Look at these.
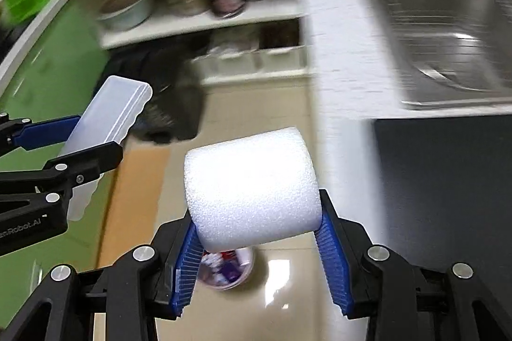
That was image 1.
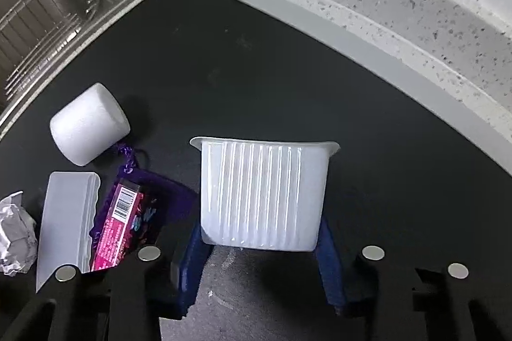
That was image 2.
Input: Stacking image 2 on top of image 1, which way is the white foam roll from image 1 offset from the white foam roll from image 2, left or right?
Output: right
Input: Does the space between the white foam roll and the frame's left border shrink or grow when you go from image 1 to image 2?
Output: shrink
